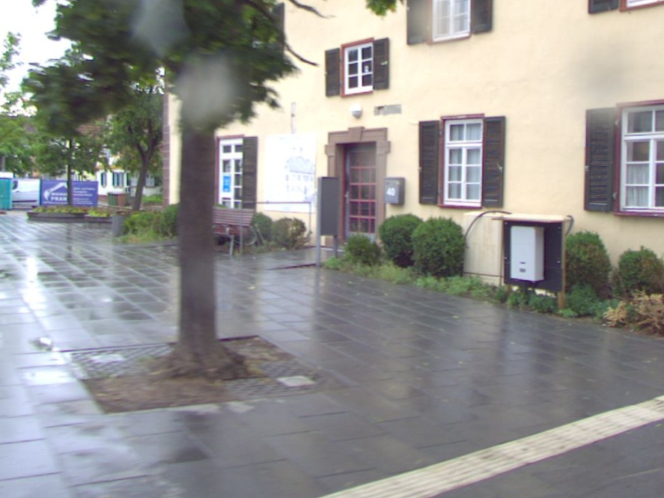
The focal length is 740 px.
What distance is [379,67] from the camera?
48.8 feet

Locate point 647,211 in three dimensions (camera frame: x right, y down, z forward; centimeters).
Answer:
(449, -52, 1079)

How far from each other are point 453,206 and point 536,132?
210cm

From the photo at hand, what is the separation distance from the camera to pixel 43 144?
3432 centimetres

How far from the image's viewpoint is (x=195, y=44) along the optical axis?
5116 mm

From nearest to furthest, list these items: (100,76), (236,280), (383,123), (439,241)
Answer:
(100,76)
(236,280)
(439,241)
(383,123)

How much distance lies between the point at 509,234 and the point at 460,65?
399cm

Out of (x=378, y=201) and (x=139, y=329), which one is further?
(x=378, y=201)

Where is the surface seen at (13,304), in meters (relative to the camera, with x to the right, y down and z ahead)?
(-3.86, 0.64, 8.89)

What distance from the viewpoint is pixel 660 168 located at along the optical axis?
1144 centimetres

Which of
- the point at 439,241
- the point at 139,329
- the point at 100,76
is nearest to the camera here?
the point at 100,76

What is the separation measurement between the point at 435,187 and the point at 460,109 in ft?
4.76

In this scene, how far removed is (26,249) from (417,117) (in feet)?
28.9

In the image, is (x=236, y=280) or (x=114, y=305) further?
(x=236, y=280)

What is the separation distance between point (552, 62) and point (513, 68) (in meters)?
0.73

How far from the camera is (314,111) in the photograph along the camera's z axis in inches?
652

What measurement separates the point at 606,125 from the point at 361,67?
578 cm

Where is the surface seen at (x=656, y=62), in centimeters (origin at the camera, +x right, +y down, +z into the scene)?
(486, -271, 1127)

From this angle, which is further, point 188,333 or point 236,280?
point 236,280

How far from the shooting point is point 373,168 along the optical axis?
50.9ft

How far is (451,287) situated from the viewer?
11415mm

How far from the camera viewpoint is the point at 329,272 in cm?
1346

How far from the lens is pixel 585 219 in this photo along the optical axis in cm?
1165
